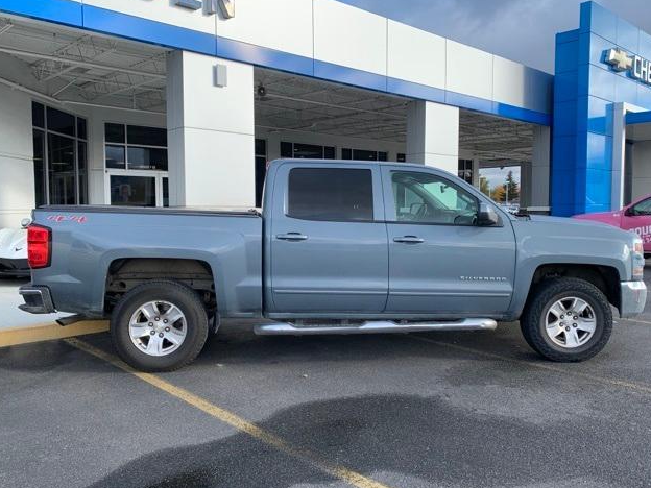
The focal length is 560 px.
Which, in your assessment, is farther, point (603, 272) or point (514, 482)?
point (603, 272)

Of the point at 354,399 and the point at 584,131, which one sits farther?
the point at 584,131

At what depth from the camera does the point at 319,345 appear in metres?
6.37

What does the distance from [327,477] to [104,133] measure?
1811 cm

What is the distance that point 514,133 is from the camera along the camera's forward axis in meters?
26.0

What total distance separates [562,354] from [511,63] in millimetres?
15330

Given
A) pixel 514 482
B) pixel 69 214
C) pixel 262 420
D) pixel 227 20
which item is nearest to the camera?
pixel 514 482

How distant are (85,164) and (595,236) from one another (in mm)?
17068

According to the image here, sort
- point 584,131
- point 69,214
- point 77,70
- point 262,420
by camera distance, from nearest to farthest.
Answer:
1. point 262,420
2. point 69,214
3. point 77,70
4. point 584,131

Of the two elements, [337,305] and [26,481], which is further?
[337,305]

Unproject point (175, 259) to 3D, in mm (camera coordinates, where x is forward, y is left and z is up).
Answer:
(5314, 1420, -143)

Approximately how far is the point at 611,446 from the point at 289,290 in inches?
114

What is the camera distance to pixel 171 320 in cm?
529

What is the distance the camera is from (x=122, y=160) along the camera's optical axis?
1962 cm

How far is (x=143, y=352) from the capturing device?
206 inches

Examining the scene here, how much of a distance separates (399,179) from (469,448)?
280cm

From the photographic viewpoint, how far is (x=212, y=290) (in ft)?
18.0

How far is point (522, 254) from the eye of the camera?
18.0 feet

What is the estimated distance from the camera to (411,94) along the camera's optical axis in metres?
15.4

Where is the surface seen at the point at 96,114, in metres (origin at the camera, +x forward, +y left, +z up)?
(18.83, 7.70, 4.37)

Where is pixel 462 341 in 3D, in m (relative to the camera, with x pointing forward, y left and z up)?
(6.56, -1.61, -1.14)

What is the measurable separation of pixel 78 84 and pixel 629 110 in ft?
62.8

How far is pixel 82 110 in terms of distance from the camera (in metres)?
18.4
